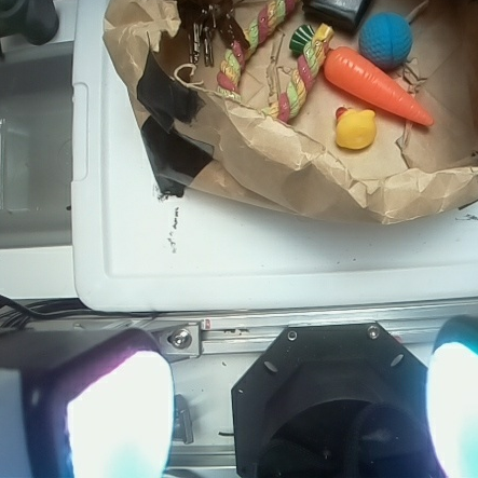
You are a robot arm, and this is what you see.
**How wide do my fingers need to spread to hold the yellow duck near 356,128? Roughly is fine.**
31 mm

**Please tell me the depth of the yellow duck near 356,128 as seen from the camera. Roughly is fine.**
271 mm

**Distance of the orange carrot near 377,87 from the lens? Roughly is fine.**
270 mm

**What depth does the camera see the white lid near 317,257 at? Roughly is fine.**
281 mm

